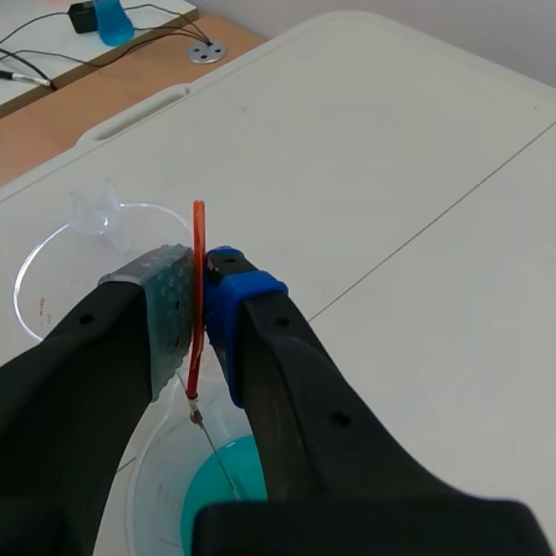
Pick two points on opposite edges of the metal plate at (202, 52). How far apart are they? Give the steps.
True size ≈ 7.3 cm
Edge pixels: (188, 55), (226, 49)
Size in the image = √((226 − 188)² + (55 − 49)²) = 38 px
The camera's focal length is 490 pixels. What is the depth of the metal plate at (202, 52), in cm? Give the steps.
Depth = focal length × true size / size in the image = 490 × 7.3 / 38 = 94.1 cm
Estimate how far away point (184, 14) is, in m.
0.997
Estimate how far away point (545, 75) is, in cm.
55.3
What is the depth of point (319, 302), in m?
0.327
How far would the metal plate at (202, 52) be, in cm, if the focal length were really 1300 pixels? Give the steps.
Depth = focal length × true size / size in the image = 1300 × 7.3 / 38 = 249.7 cm
